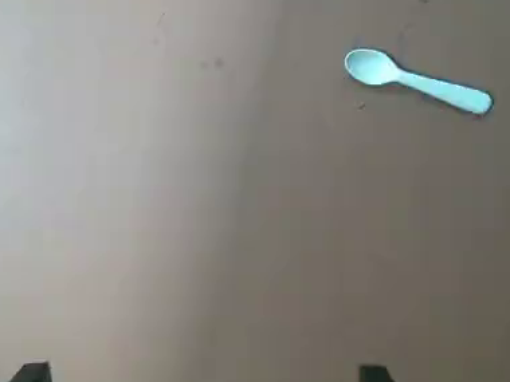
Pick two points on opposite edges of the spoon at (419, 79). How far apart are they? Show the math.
Real size: about 15.7 cm
Opposite edges: (344, 60), (492, 99)
Size in pixels = sqrt((492 - 344)^2 + (99 - 60)^2) = 153 px
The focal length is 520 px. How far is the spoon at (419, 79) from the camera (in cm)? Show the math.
Depth = focal length * real size / size in pixels = 520 * 15.7 / 153 = 53.4 cm
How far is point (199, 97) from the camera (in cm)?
53.7
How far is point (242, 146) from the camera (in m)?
0.55
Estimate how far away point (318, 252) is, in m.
0.57
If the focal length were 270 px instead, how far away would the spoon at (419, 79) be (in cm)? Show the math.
Depth = focal length * real size / size in pixels = 270 * 15.7 / 153 = 27.7 cm
